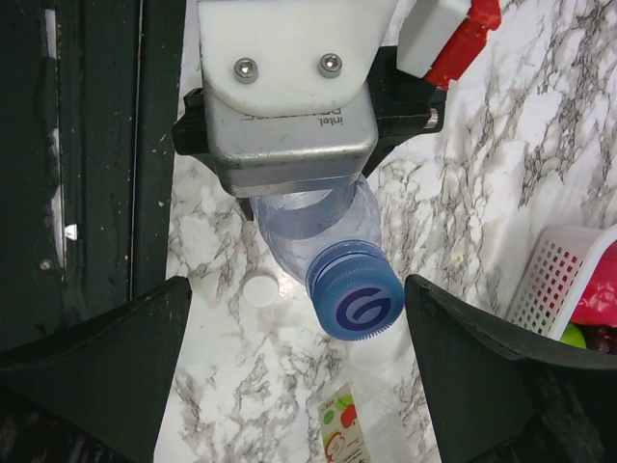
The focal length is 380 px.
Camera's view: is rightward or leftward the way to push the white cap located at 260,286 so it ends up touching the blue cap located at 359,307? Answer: rightward
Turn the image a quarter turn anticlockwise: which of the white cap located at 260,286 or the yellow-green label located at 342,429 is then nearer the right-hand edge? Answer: the yellow-green label
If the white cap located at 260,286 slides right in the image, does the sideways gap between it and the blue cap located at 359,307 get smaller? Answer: yes
